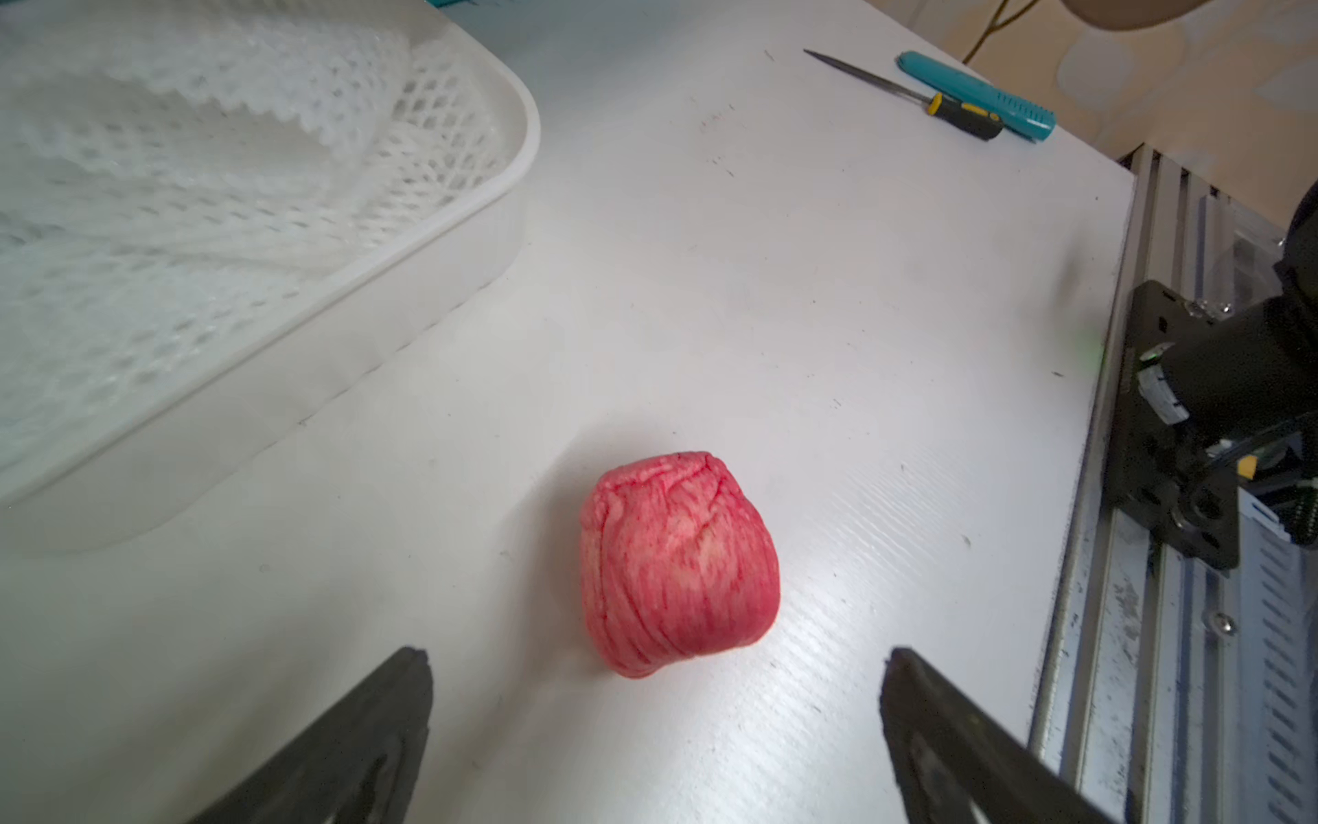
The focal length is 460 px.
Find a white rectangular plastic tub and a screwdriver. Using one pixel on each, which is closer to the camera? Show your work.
White rectangular plastic tub: pixel (423, 272), depth ≈ 17.9 cm
Screwdriver: pixel (977, 121), depth ≈ 37.9 cm
Comparison: 17.9 < 37.9
Answer: white rectangular plastic tub
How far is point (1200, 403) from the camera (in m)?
0.27
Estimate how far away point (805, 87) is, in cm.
36.4
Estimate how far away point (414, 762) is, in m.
0.09
